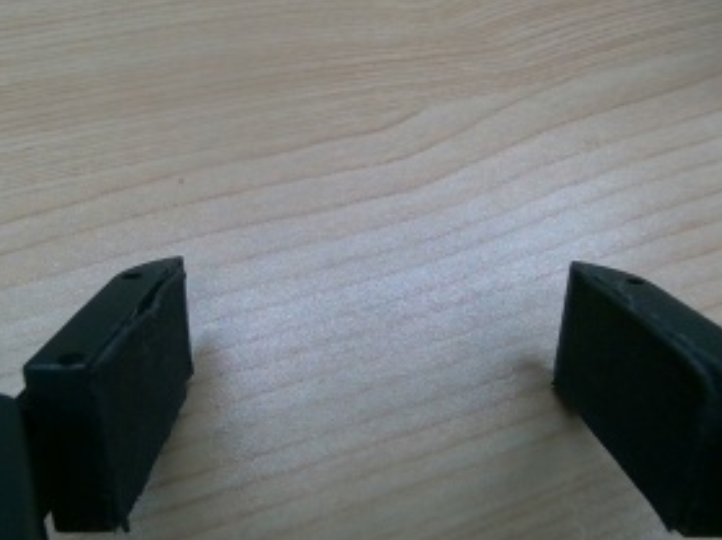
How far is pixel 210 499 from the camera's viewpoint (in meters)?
0.09

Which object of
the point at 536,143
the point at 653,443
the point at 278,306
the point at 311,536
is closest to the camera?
the point at 653,443

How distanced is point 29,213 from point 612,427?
0.12m

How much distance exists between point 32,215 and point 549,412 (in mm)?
115

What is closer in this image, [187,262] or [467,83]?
[187,262]

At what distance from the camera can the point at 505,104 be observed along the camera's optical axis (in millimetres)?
144

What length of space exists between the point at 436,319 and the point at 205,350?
0.151 feet

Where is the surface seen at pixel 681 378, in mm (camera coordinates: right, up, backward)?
(36, -12, -65)

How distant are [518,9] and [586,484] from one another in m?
0.13

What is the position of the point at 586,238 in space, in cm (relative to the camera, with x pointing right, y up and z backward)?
(4.9, 0.7, -12.6)

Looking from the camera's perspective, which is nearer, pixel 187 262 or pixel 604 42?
pixel 187 262

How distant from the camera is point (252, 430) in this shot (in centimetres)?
10.1

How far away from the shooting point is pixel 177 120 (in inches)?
5.32

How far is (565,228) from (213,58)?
0.10 m

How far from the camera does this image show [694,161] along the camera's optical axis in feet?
0.46

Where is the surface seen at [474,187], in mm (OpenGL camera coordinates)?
(26, 19, -131)

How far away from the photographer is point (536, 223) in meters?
0.13

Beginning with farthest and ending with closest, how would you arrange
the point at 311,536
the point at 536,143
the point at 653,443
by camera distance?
the point at 536,143, the point at 311,536, the point at 653,443

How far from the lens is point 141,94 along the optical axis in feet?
0.45

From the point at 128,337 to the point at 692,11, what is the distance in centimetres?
17.9

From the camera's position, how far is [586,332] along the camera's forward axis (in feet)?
0.28

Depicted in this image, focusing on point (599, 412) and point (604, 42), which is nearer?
point (599, 412)

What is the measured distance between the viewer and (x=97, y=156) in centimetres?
12.8
